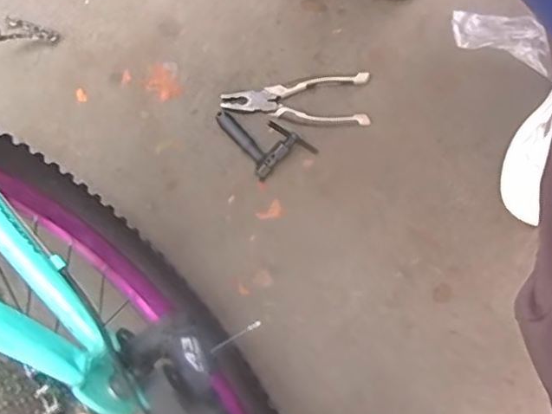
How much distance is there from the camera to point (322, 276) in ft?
2.490

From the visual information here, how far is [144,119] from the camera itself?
2.578 ft

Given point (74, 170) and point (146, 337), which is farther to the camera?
point (74, 170)

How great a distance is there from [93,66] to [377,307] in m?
0.489

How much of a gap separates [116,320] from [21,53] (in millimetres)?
400

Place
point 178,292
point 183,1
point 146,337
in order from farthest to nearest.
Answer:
1. point 183,1
2. point 178,292
3. point 146,337

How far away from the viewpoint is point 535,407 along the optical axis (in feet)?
2.359

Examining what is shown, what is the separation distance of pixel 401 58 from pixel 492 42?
122mm

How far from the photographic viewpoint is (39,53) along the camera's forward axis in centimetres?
80.1

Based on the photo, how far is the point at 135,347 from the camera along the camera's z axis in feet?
1.564

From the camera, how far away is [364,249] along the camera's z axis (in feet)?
2.491

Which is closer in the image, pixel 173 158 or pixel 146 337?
pixel 146 337

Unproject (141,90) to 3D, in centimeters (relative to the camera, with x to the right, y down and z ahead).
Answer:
(-18.0, -16.0, 79.3)

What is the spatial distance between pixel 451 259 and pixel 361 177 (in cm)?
15.1

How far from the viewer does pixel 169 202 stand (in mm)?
782

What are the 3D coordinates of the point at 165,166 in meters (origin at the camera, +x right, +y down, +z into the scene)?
(-0.144, -0.057, 0.785)

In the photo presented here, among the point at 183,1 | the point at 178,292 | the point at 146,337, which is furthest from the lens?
the point at 183,1

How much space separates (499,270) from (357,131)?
0.814 feet

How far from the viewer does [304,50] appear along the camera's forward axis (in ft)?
2.562

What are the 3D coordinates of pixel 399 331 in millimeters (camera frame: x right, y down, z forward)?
(150, 145, 743)

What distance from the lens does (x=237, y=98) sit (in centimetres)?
77.1

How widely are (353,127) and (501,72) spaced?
217 millimetres

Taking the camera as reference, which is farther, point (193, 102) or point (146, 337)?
point (193, 102)
